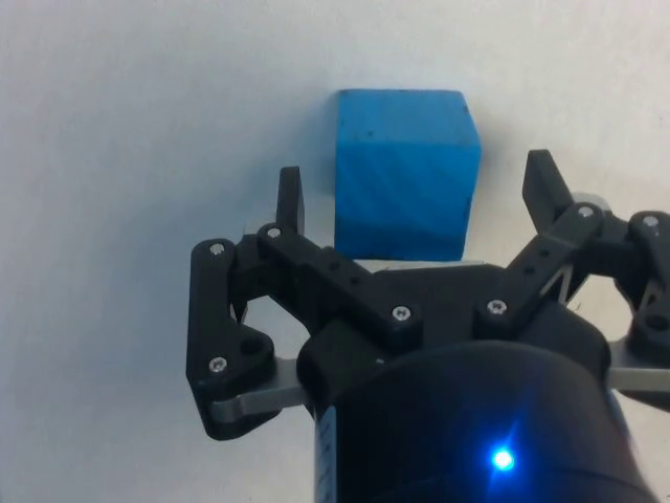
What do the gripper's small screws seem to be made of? They seem to be made of metal.
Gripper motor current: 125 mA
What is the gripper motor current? 125 mA
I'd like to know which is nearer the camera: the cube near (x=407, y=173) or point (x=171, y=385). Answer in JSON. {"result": "cube near (x=407, y=173)"}
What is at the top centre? It is a blue block.
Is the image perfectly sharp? No, it looks a little soft and grainy.
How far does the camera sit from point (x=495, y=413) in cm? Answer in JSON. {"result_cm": 10.7}
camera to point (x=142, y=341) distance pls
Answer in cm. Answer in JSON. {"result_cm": 33.8}
